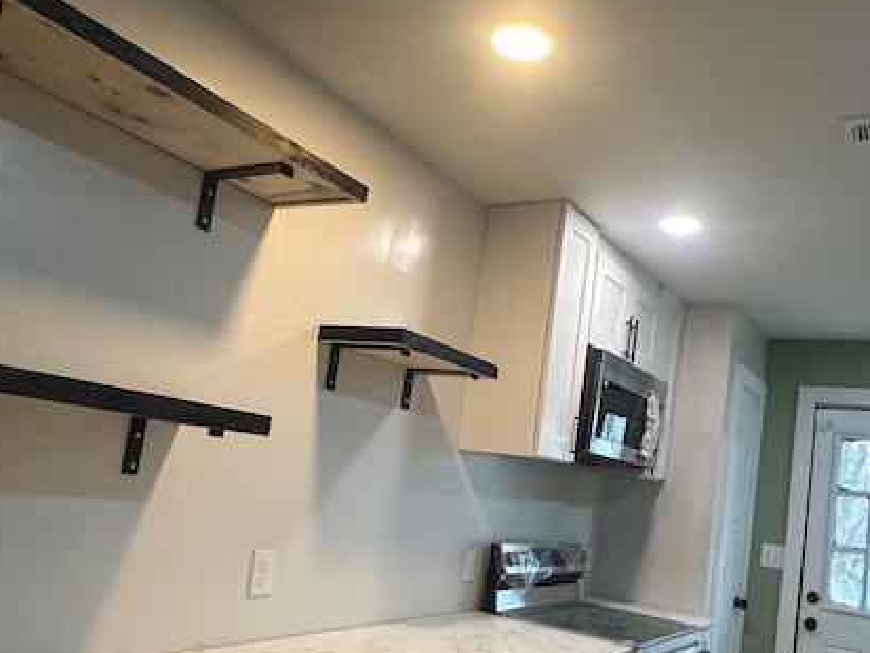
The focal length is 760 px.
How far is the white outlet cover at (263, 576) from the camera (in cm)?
191.7
